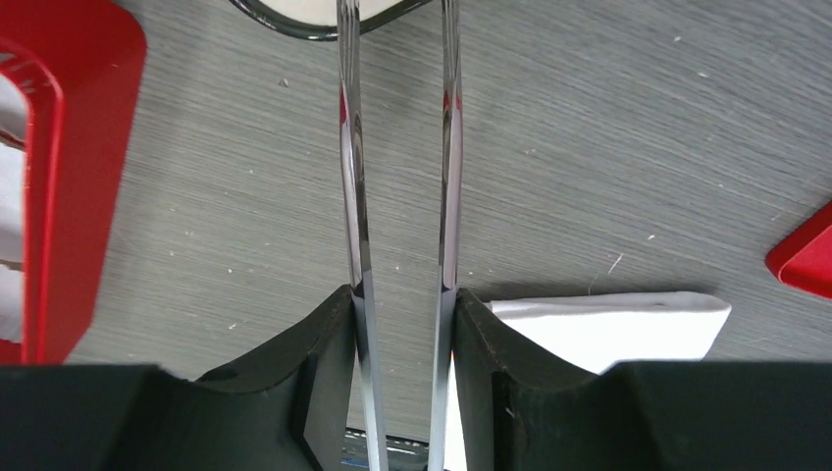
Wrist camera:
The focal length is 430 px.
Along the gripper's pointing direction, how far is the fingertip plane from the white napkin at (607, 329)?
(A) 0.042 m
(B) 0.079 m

A

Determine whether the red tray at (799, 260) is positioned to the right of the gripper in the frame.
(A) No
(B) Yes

B

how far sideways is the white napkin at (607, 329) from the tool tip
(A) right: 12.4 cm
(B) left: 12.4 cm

A

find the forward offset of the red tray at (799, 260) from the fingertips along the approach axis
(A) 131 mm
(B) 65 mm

B

